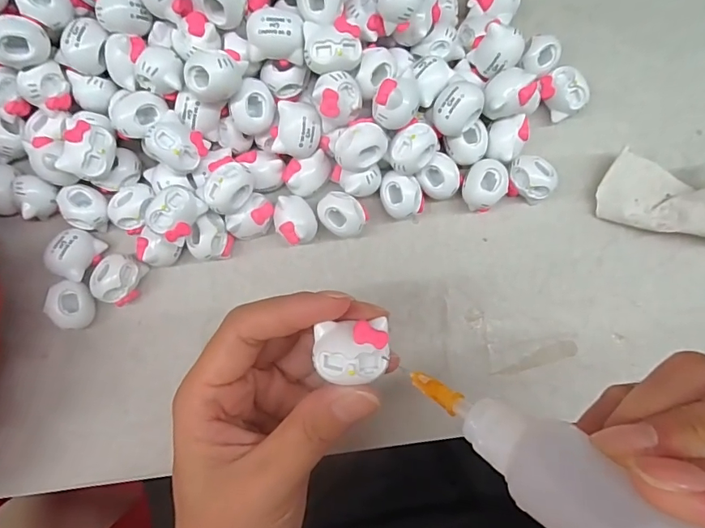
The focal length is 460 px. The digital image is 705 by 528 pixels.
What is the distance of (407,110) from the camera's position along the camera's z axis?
211 mm

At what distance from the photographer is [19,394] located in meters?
0.235

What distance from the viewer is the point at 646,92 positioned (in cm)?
25.6

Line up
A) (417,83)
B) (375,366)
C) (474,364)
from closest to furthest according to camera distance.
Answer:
(375,366)
(417,83)
(474,364)

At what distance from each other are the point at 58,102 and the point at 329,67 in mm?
137

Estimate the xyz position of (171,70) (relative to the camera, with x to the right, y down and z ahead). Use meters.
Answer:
(-0.082, -0.087, 0.208)

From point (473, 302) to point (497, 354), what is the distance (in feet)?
0.099

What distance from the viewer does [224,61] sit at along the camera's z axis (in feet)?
0.645

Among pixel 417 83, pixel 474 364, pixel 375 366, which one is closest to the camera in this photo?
pixel 375 366

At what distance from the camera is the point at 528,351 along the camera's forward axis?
0.246 metres

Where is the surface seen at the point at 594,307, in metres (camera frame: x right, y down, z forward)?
(0.129, 0.023, 0.246)

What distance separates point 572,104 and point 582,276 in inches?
3.57

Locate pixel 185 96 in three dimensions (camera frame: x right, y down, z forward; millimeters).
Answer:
(-78, -78, 216)

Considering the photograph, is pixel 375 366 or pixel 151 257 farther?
pixel 151 257

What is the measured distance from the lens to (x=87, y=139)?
0.210 meters

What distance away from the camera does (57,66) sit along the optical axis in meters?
0.223

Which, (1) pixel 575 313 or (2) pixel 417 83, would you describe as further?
(1) pixel 575 313

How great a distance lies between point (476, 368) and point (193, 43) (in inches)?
8.27

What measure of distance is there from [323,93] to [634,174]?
6.63 inches

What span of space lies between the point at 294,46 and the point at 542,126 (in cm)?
14.2

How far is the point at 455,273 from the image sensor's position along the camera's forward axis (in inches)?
9.80

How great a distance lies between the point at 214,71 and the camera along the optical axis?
19.7cm

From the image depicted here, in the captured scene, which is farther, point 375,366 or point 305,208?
point 305,208
